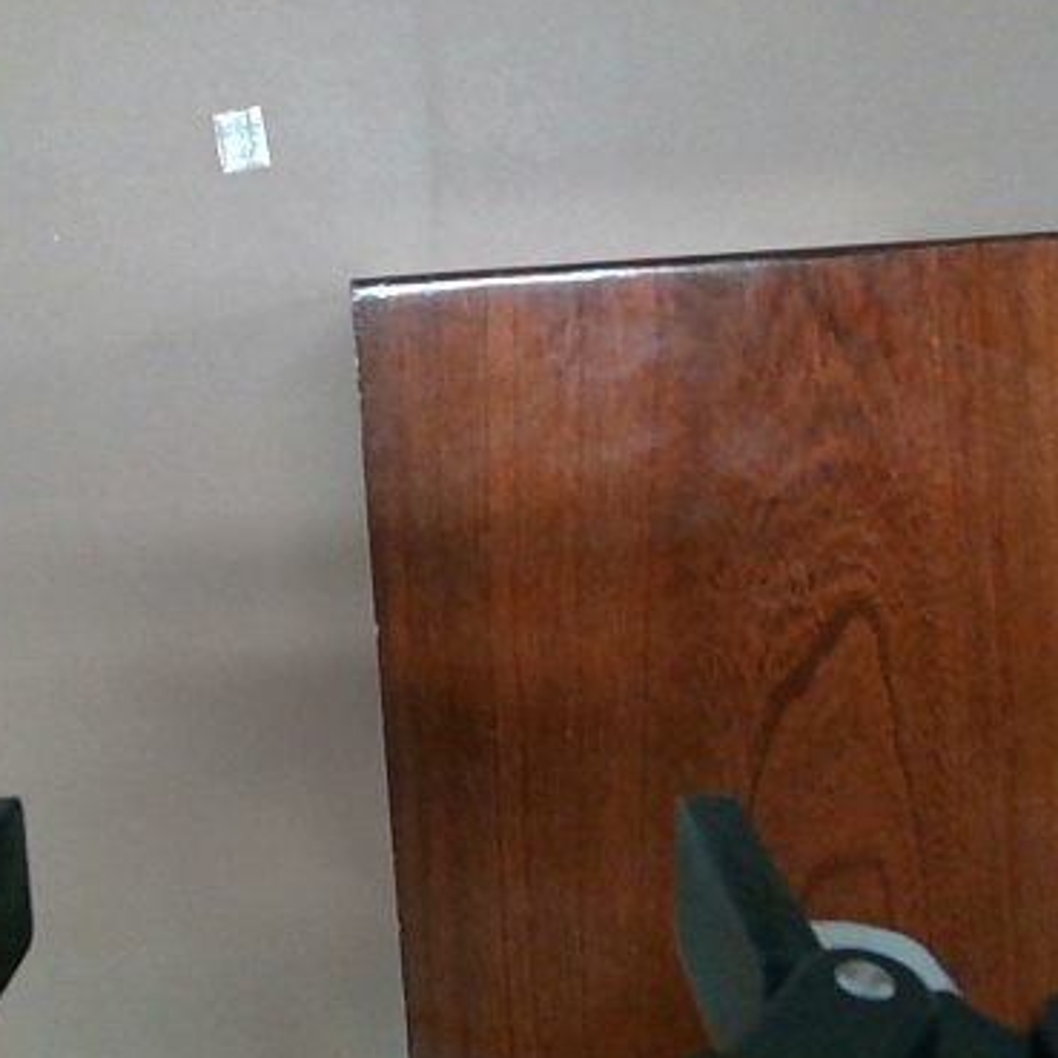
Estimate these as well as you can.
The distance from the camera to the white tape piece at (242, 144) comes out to 54.9 cm.
